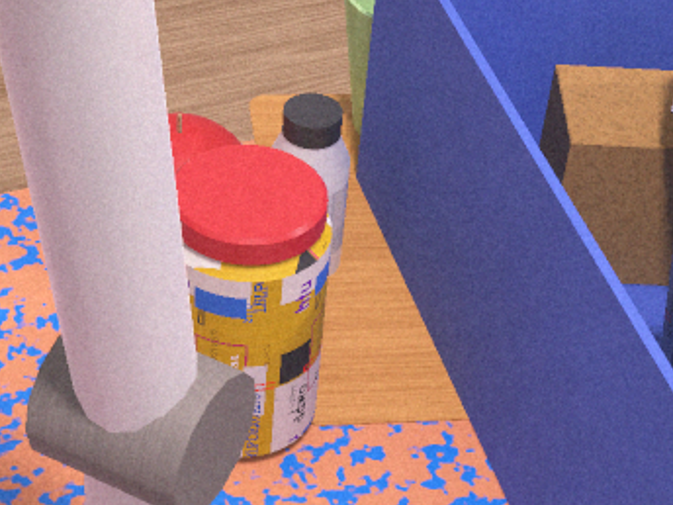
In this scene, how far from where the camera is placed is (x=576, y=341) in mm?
662

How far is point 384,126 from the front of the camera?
879 millimetres

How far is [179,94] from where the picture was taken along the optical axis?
233.0 centimetres

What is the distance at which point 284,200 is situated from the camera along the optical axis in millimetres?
705

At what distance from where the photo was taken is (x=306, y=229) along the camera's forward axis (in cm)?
69.4

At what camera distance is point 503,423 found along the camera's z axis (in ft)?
2.479

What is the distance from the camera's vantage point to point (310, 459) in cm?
77.6

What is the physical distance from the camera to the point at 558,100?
862 mm
